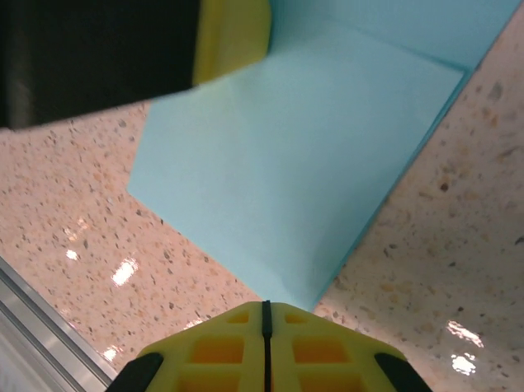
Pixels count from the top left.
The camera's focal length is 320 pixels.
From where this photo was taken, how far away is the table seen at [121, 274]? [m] 0.162 m
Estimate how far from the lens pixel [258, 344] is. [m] 0.065 m
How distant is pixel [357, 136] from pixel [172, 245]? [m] 0.090 m
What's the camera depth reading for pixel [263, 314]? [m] 0.080 m
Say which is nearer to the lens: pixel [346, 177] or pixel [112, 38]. Pixel [112, 38]
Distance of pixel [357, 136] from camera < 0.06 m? No
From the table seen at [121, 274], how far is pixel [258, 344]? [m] 0.119 m
